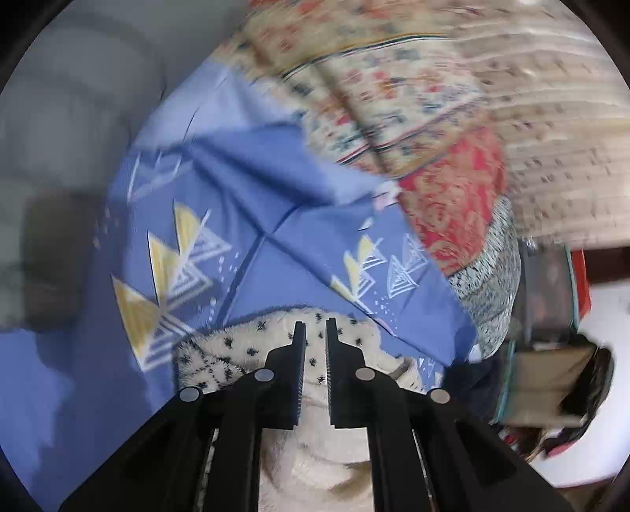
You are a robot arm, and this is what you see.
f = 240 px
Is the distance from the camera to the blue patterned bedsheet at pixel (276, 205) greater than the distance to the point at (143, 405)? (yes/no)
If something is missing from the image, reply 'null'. Yes.
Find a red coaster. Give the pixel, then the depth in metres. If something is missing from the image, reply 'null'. null
